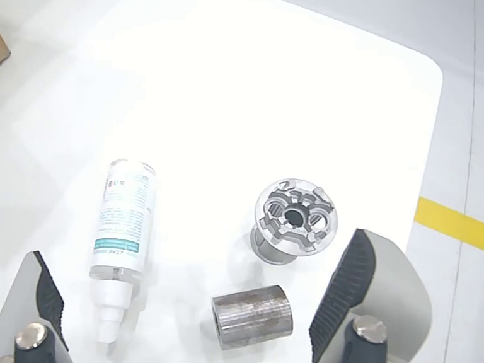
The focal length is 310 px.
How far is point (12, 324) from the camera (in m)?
0.09
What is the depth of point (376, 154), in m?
0.29
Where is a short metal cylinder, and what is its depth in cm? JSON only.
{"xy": [248, 317], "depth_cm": 20.6}
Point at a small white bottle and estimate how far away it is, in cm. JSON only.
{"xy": [128, 203], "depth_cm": 22.4}
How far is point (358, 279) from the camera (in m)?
0.09
